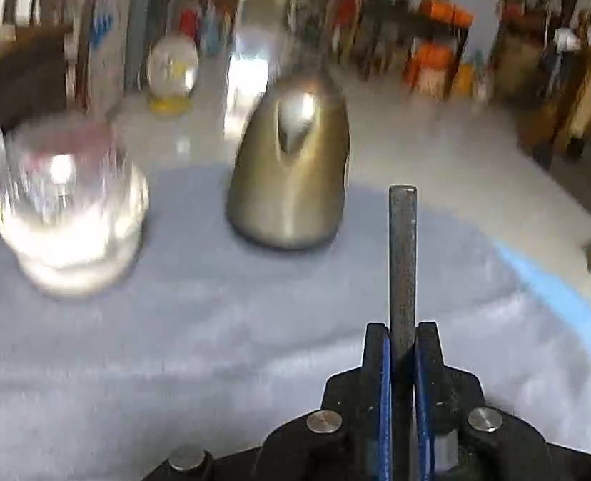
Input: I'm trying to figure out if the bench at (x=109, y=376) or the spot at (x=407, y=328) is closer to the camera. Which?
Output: The spot at (x=407, y=328), by the look of it.
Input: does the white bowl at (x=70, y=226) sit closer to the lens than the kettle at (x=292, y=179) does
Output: yes
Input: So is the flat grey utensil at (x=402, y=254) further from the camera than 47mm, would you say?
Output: yes
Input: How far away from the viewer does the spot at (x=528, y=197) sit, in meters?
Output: 2.263m.
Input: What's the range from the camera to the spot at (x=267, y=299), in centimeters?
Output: Approximately 46.6cm.
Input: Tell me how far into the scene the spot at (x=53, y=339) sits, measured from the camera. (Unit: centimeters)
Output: The depth is 36.8cm.
